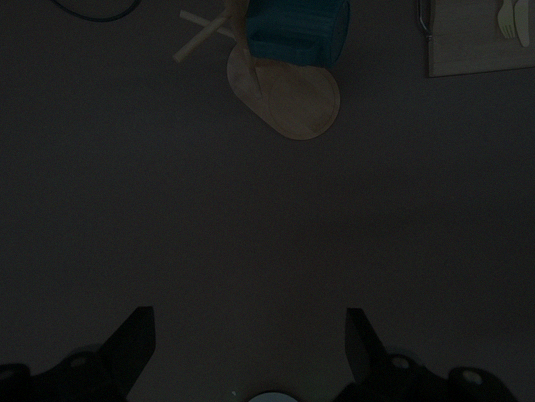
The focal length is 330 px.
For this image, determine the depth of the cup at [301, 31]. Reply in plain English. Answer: The camera is separated from the cup at [301, 31] by 33.4 cm.
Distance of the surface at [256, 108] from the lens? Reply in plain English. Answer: The depth of the surface at [256, 108] is 58.7 cm.
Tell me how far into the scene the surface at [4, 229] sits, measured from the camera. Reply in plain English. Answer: The distance between the lens and the surface at [4, 229] is 62.8 cm.
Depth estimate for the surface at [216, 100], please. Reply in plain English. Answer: The camera sees the surface at [216, 100] at a depth of 59.1 cm.
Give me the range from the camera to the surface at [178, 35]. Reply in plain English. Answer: Measured from the camera, the surface at [178, 35] is 57.1 cm away.
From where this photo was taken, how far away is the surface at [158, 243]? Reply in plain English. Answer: The surface at [158, 243] has a depth from the camera of 63.6 cm.
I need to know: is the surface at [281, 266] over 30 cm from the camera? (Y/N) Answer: Y
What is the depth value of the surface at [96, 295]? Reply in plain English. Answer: Measured from the camera, the surface at [96, 295] is 65.4 cm away.
